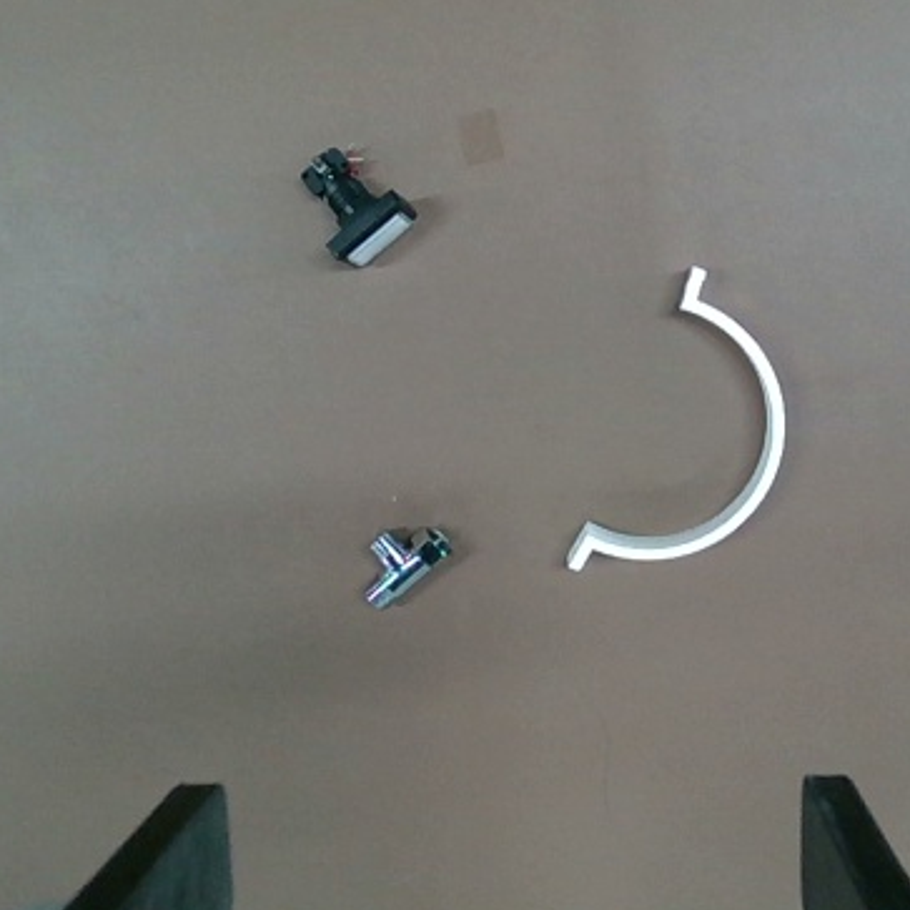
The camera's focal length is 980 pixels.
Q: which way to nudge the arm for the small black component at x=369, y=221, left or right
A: Left.
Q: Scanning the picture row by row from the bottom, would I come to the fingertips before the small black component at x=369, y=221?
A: Yes.
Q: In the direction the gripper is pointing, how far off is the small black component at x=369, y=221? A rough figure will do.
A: 402 mm.
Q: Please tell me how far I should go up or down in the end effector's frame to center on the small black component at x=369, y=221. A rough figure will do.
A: 148 mm up.
